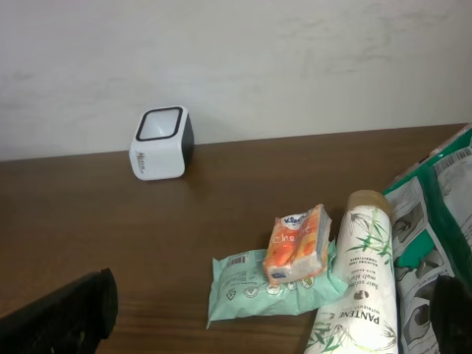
How far ahead of the fingertips, along the approach axis, is the small orange tissue pack at (295, 261)? Answer in a sentence.
The small orange tissue pack at (295, 261) lies ahead of the gripper tips, along the gripper axis, by 12.8 centimeters.
Find the left/right offset of the small orange tissue pack at (295, 261) relative to the tips of the gripper. Answer in a sentence.
Compared with the fingertips, the small orange tissue pack at (295, 261) sits off to the side by 2.2 centimeters right.
The pale green wipes pack at (243, 295): offset from the fingertips, in the hand frame? Answer in a sentence.
Relative to the jaws and in their own frame, the pale green wipes pack at (243, 295) is 1.9 centimeters left, 13.0 centimeters down and 12.8 centimeters forward.
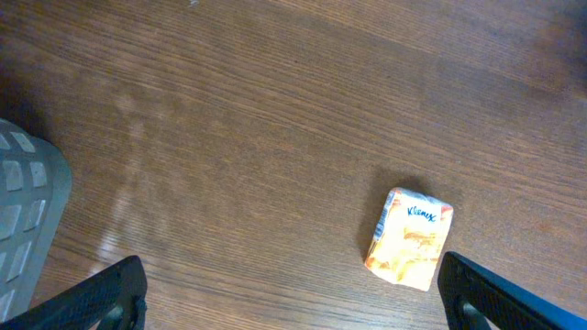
How far ahead of the fingertips, along the approach axis, is the grey plastic basket at (35, 174)? Answer in a sentence.
The grey plastic basket at (35, 174) lies ahead of the gripper tips, along the gripper axis, by 10.8 centimeters.
Find the left/right offset of the grey plastic basket at (35, 174) relative to the tips of the gripper. Answer in a sentence.
Compared with the fingertips, the grey plastic basket at (35, 174) sits off to the side by 17.8 centimeters left.
